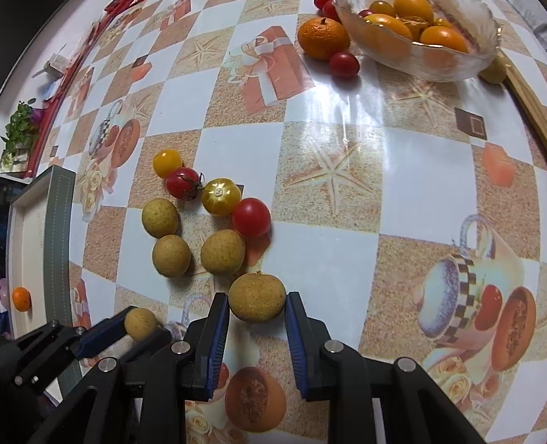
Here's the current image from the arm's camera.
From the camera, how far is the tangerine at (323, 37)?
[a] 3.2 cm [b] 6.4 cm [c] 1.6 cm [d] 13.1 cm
d
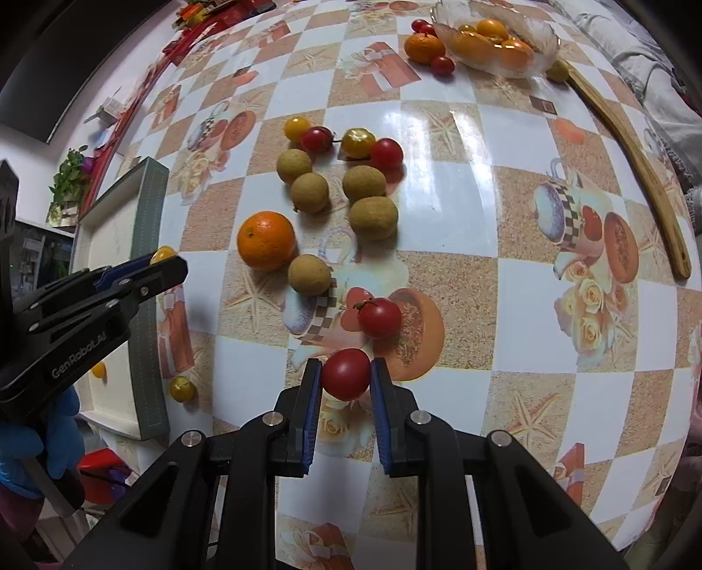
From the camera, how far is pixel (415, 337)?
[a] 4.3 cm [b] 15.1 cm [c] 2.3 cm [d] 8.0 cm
b
